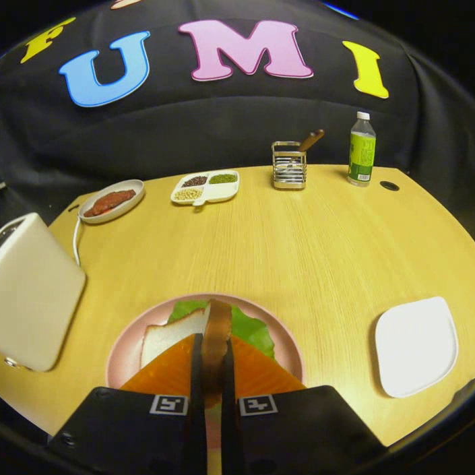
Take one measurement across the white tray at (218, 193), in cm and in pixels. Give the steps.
Actual span ≈ 15.2 cm
Edges: (171, 192), (238, 184)
Apparent span = √((238 − 171)² + (192 − 184)²) = 67 px
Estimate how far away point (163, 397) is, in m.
0.065
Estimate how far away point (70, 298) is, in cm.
25.5
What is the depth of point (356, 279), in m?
0.249
